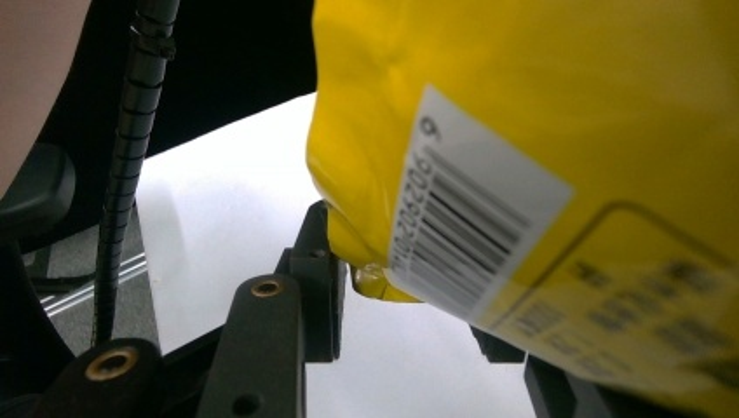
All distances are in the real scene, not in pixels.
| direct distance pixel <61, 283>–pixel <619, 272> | 1.452 m. |
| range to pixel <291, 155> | 0.339 m. |
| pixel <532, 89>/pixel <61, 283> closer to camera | Pixel <532, 89>. |
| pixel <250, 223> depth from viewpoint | 0.294 m. |
